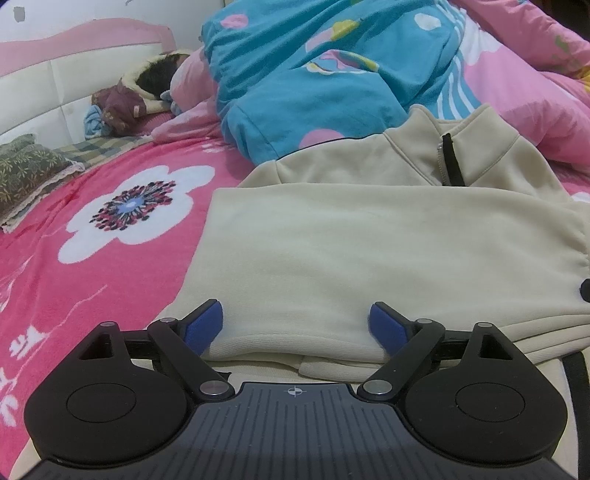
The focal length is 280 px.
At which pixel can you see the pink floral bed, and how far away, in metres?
(110, 258), 0.235 metres

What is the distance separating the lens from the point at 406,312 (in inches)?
5.98

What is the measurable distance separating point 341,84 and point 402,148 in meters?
0.125

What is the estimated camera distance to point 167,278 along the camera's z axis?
0.209 metres

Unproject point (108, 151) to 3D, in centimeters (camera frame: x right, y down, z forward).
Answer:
(-52.3, -25.5, 61.2)

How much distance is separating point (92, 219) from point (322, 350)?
14.49 inches

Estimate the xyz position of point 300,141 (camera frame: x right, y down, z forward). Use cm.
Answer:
(0.5, -11.6, 30.2)

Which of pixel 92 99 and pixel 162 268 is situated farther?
pixel 92 99

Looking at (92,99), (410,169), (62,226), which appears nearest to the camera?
(410,169)

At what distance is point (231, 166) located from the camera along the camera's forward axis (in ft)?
1.312

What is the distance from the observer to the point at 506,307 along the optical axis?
0.132 meters

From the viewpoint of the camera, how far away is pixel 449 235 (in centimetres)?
19.3

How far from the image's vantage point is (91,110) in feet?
2.305

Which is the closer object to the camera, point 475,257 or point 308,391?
point 308,391

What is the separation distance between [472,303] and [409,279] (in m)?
0.046

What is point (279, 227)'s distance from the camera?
0.702 ft

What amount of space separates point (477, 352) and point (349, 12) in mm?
617

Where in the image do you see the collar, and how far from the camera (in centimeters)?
[458, 147], 23.8 centimeters

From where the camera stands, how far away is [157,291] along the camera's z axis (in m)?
0.196
